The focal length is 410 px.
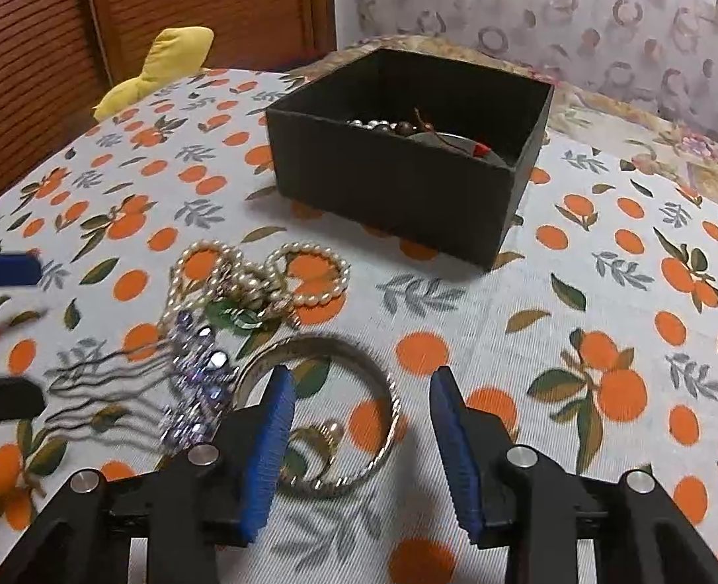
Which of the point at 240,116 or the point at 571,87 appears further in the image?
the point at 571,87

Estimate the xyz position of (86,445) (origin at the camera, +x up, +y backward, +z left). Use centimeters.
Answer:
(-6.5, -13.3, 11.3)

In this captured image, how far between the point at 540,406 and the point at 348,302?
0.303ft

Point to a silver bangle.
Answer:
(365,361)

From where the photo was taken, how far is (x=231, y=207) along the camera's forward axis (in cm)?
22.9

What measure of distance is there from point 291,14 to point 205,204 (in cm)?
115.4

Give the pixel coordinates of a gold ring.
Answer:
[322,440]

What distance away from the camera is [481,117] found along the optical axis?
0.250 metres

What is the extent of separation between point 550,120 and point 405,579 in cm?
107.4

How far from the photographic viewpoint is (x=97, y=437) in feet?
0.446

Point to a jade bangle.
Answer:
(434,139)

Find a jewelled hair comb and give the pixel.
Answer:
(196, 381)

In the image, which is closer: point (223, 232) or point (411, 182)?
point (411, 182)

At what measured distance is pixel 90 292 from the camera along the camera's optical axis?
0.188 m

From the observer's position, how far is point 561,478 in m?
0.068

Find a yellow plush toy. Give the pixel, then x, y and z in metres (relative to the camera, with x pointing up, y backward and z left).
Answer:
(160,69), at (0.336, -0.502, 0.305)

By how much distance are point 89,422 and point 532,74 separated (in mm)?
1420

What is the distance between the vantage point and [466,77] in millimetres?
239

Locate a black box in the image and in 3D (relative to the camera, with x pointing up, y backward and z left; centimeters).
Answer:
[411, 172], at (5.2, -17.2, -2.3)

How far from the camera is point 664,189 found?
0.237 metres

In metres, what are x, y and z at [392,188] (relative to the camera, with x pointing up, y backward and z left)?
(0.048, -0.184, -0.015)

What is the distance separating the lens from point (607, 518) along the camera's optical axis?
0.204ft

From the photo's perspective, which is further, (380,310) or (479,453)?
(380,310)
